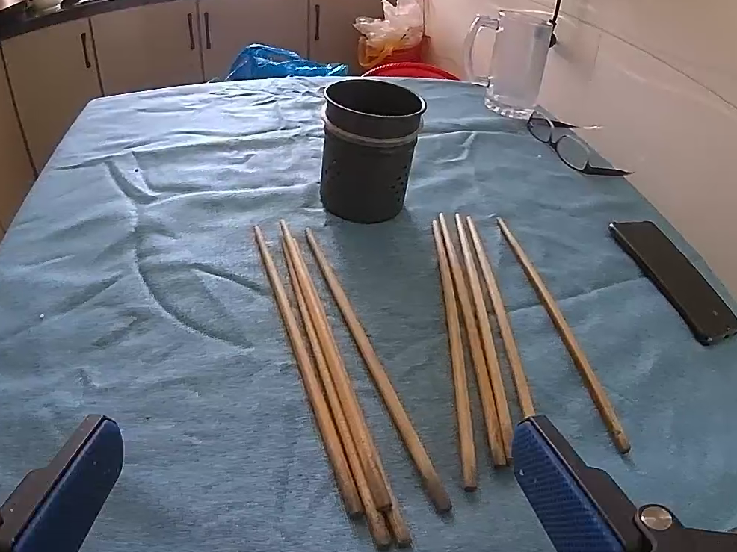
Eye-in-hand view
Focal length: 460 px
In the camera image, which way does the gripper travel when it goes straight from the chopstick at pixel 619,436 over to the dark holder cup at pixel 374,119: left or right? left
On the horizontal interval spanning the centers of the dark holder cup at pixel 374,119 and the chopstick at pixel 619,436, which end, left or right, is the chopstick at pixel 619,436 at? right
